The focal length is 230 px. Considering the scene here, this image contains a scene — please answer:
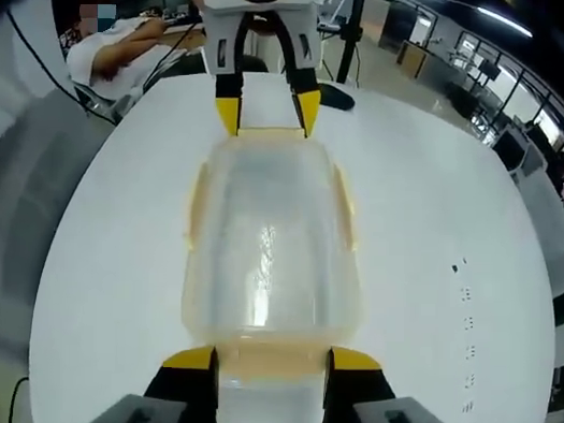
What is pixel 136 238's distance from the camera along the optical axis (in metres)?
0.223

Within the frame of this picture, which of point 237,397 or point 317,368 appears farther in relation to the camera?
point 237,397

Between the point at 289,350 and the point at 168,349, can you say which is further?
the point at 168,349

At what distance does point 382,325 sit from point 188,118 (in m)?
0.429

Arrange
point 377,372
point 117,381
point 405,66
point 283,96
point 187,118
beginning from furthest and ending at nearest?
point 405,66 > point 283,96 > point 187,118 > point 117,381 > point 377,372

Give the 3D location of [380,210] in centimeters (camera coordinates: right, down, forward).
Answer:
(13.0, -0.3, 27.9)

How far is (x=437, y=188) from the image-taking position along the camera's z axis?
12.85 inches

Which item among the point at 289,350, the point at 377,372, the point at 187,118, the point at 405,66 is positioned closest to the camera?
the point at 377,372

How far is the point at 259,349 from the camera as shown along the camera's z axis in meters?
0.093

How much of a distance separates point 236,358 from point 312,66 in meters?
0.218

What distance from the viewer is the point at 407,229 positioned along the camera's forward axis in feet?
0.880

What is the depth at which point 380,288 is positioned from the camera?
219 mm

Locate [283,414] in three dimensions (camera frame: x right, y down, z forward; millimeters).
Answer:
(4, 178, 140)

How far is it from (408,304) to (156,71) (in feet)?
3.393

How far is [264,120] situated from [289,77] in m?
0.198

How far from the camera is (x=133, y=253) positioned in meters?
0.212

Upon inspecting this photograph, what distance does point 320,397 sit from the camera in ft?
0.498

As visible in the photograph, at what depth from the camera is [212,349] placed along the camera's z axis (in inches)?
3.46

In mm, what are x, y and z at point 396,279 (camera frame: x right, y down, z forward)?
(132, 74, 227)

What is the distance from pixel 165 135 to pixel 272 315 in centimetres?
33.1

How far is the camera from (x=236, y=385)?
0.153 m

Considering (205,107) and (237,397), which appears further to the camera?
(205,107)

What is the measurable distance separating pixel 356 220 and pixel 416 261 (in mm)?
94
